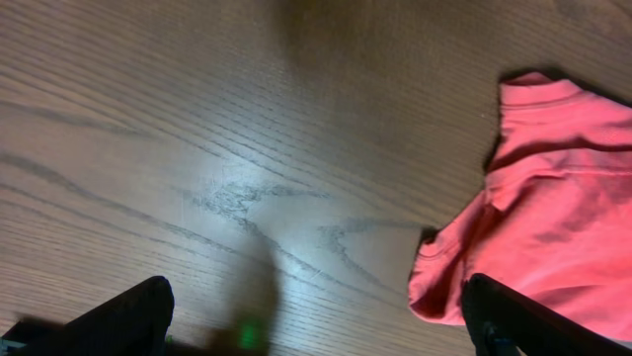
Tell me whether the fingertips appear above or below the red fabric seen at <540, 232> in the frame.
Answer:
below
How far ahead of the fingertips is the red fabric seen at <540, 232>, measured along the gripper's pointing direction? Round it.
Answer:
5 in
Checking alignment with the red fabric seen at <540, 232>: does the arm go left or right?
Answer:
right
